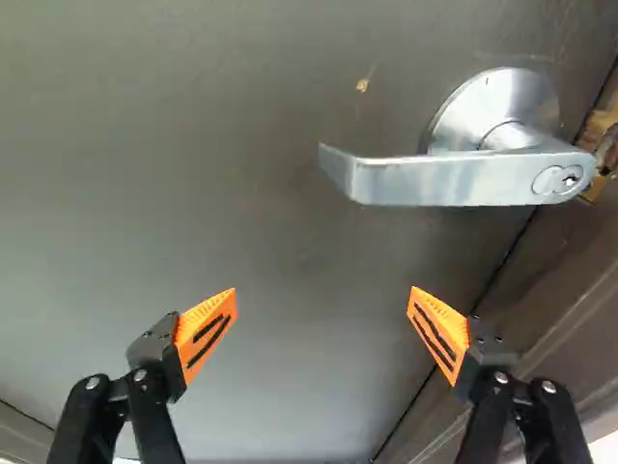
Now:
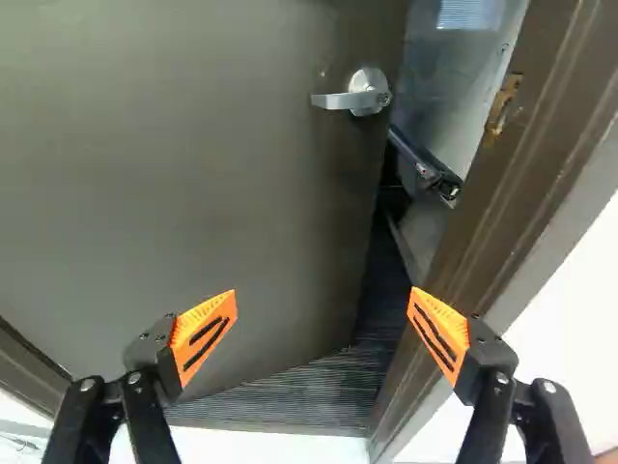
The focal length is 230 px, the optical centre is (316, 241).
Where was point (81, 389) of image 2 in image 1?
on the gripper
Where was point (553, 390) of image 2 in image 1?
on the gripper
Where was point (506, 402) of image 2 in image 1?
on the gripper
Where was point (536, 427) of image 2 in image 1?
on the gripper
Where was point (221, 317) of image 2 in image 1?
on the gripper
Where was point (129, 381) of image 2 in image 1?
on the gripper
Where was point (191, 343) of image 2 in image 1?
on the gripper
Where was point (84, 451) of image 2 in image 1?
on the gripper
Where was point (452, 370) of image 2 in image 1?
on the gripper
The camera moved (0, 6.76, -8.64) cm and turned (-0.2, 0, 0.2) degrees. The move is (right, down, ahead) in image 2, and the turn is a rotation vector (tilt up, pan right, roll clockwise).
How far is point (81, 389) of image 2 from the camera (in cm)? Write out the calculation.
Match in image 1: it moves with the camera, so can't triangulate
Depth ~ 9.5 cm
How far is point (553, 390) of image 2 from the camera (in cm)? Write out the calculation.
Match in image 1: it moves with the camera, so can't triangulate
Depth ~ 9.4 cm
